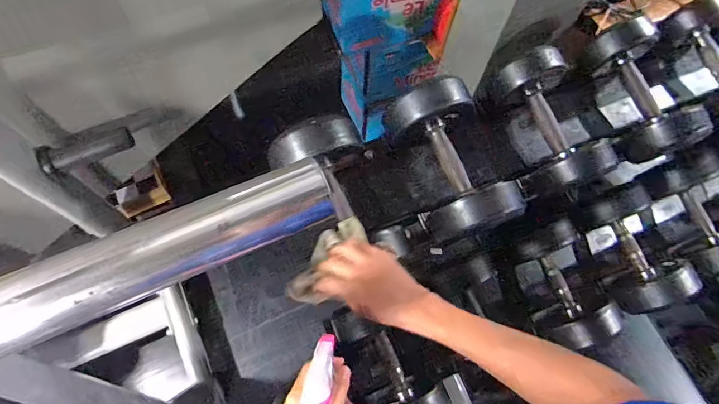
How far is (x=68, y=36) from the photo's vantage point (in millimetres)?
757

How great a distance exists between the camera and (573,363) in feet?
1.476

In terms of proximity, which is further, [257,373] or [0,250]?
[257,373]

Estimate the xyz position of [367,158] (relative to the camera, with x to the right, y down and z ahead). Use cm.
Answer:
(1.5, -8.3, 79.5)

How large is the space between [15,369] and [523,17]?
1.156m

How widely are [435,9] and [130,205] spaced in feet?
3.607

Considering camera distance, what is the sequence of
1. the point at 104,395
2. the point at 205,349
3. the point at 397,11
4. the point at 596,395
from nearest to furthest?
the point at 596,395
the point at 104,395
the point at 397,11
the point at 205,349

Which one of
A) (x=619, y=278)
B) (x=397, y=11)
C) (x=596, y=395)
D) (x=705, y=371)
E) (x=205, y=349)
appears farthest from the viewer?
(x=705, y=371)

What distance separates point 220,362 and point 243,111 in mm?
917

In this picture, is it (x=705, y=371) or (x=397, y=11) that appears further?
(x=705, y=371)

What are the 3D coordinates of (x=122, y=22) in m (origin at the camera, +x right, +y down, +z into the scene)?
(-0.446, -0.339, 0.784)

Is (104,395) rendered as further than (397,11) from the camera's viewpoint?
No

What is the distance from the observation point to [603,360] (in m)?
0.949

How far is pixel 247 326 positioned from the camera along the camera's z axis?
1.526 meters

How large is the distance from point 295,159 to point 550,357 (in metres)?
0.439

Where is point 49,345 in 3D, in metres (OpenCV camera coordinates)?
(-0.892, 0.412, 1.198)

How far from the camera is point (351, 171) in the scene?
817 millimetres

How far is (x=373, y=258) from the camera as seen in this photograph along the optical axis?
21.08 inches

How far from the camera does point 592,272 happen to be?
107.3cm

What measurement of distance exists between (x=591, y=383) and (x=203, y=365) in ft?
3.902

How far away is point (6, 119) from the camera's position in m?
0.764

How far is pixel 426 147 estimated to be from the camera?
0.741m

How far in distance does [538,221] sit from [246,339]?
1086 mm
